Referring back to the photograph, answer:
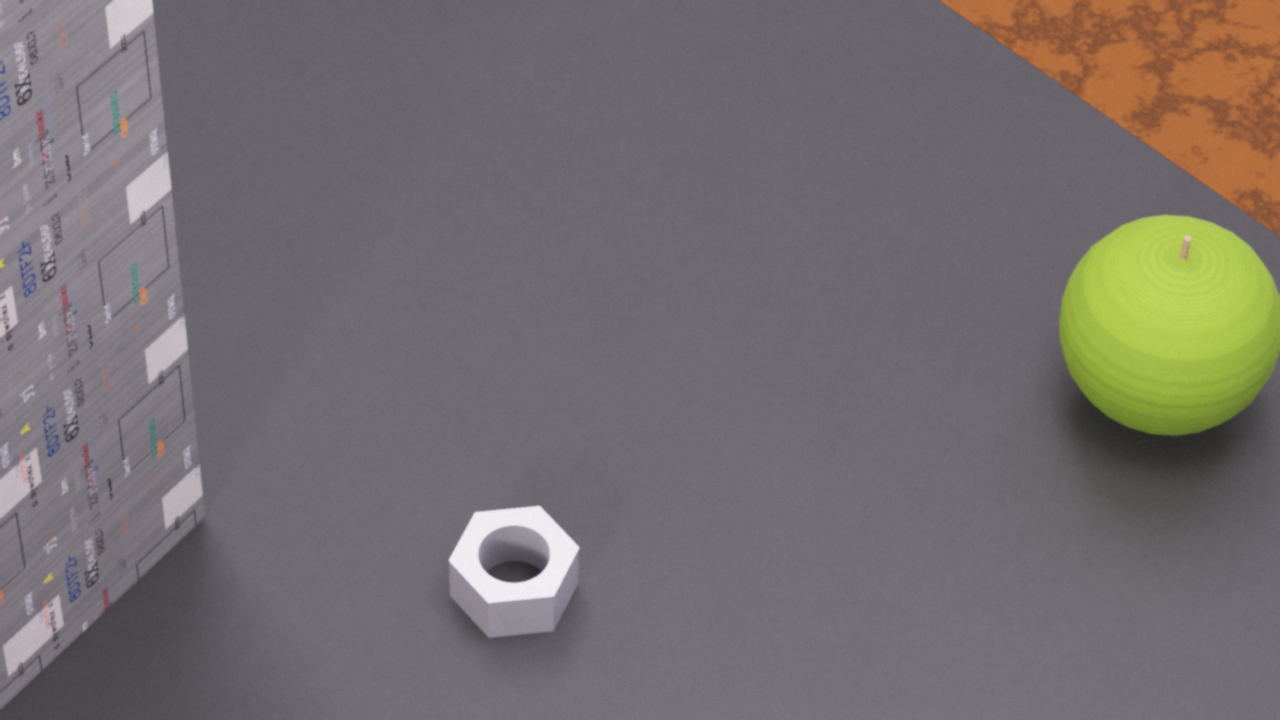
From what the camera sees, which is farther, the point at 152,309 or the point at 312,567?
the point at 312,567

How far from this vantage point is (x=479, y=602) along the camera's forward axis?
1337 millimetres

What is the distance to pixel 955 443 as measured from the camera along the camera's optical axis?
1.41m

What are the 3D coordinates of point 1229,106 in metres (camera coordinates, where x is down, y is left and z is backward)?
(-0.176, -0.409, -2.745)

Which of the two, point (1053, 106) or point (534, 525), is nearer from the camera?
point (534, 525)

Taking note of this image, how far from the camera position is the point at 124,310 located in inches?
49.58

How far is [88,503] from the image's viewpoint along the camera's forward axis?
4.272ft

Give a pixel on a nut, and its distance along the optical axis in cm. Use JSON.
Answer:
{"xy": [514, 544], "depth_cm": 136.1}

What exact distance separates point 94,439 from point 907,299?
324mm

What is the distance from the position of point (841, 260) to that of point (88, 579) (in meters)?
0.31

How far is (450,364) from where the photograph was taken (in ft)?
4.67

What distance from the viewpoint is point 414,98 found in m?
1.51

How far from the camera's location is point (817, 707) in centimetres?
133.1

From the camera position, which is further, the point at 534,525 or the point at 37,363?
the point at 534,525

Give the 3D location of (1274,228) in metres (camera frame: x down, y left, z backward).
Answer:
(-0.089, -0.429, -2.673)

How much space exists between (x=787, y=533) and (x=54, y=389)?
0.901 ft

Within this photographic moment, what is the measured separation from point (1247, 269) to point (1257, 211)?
4.356 ft

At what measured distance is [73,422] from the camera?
1.27 meters
